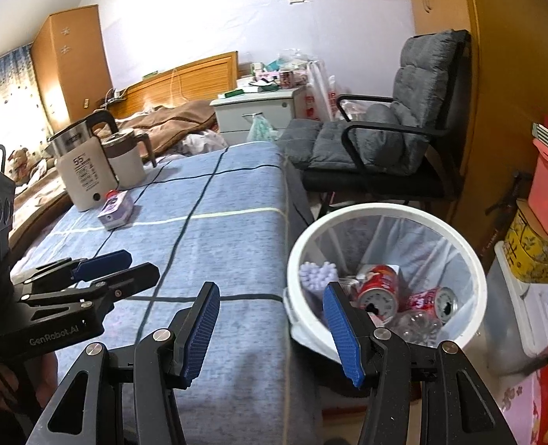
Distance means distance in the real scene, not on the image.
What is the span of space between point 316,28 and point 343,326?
4.849 ft

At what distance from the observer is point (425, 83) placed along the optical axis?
1.407 ft

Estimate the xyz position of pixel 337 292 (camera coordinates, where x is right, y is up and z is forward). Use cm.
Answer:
(3.0, -3.2, 10.6)

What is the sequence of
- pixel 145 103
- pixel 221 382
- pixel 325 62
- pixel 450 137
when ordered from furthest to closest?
pixel 145 103 > pixel 325 62 > pixel 450 137 > pixel 221 382

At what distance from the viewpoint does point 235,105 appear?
0.996 m

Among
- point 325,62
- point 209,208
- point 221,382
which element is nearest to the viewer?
point 221,382

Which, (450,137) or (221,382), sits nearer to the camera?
(221,382)

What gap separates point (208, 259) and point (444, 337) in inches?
11.86

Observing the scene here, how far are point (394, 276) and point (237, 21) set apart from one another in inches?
63.63

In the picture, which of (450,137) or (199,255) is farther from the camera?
(450,137)

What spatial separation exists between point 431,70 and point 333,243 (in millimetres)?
494

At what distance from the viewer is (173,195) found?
443 mm

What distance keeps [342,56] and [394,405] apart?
1.452 metres

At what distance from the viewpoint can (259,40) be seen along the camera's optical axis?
115.8cm

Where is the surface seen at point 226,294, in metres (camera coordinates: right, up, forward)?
(-0.050, -0.076, 0.243)

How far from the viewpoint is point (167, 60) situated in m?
1.402

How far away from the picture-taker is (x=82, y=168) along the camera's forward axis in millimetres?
432

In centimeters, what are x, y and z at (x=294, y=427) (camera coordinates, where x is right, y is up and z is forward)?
(1.9, -17.5, 15.0)

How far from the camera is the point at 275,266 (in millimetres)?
271

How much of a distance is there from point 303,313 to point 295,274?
1.97 inches

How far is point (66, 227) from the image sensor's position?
16.34 inches

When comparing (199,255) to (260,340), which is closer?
(260,340)

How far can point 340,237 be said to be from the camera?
34.3 centimetres
